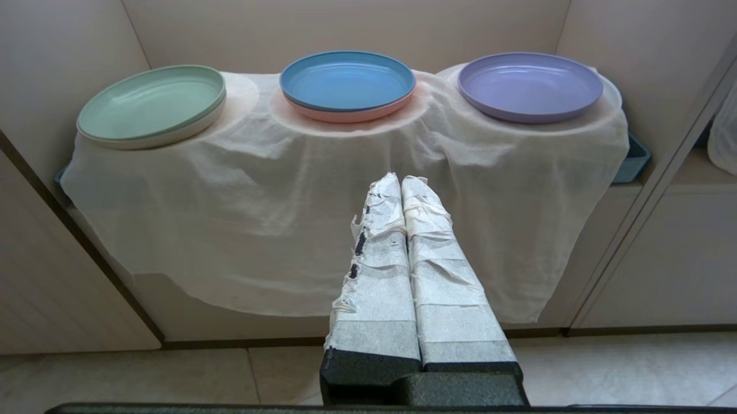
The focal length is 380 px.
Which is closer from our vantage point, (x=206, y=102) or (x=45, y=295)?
(x=206, y=102)

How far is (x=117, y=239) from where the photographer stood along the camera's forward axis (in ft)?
1.607

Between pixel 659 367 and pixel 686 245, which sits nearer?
pixel 686 245

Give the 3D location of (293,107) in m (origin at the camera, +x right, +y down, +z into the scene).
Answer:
(-0.103, -0.140, 0.501)

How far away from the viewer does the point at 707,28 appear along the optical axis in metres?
0.394

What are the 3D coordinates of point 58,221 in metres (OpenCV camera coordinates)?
(-0.416, 0.013, 0.495)

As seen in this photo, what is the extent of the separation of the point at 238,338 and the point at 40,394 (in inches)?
15.69

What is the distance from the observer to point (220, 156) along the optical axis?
46.4 centimetres

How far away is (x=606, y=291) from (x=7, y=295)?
102.4cm

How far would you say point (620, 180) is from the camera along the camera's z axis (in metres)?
0.493

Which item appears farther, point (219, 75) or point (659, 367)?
point (659, 367)

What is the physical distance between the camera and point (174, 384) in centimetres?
72.2

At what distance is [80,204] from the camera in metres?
0.479

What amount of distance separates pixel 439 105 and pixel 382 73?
0.367 feet

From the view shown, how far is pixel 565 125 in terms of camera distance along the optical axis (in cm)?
47.3

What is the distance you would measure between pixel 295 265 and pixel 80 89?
40.8cm

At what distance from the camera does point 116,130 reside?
0.476 meters
